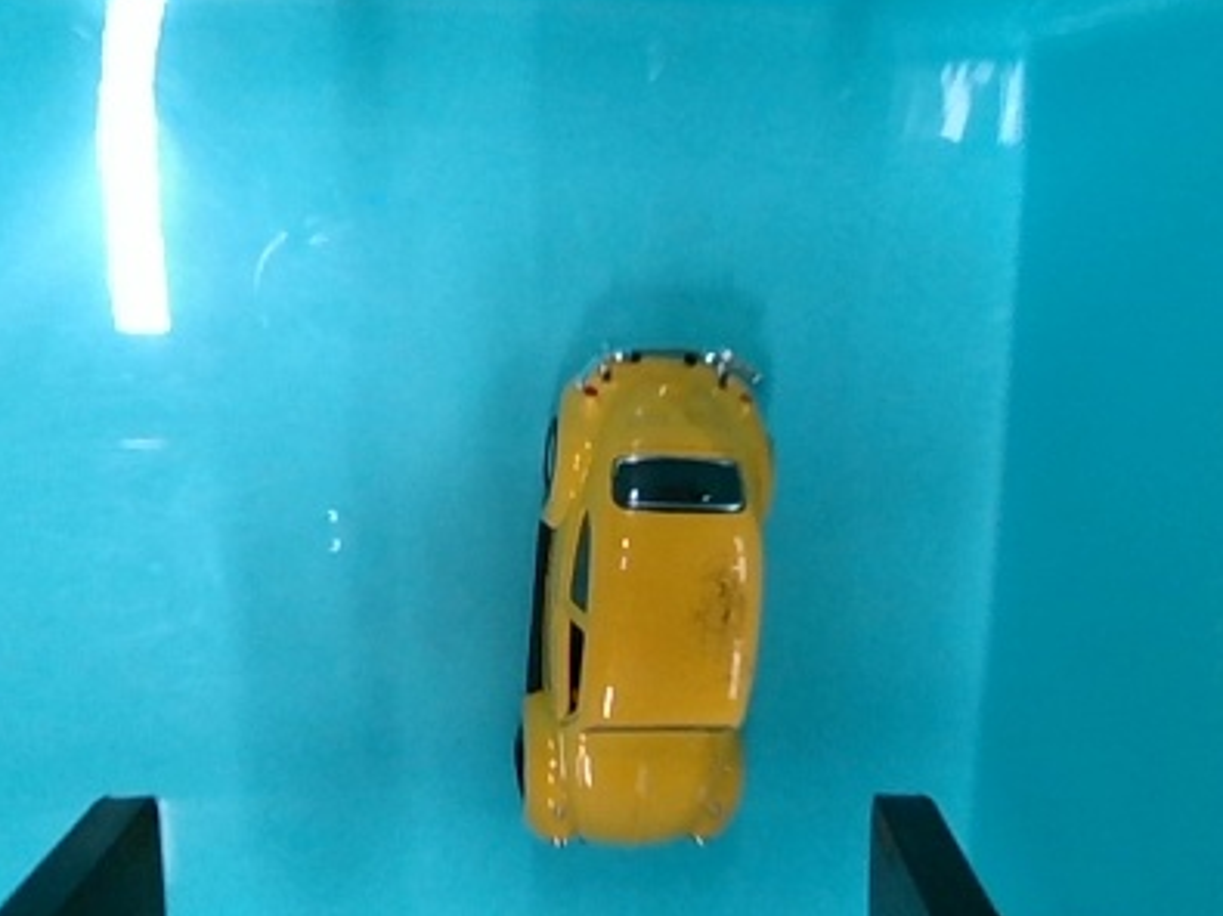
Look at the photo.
the yellow car length ... 90mm
the yellow car near (657, 447)–the teal bin near (134, 181) distance ... 109mm
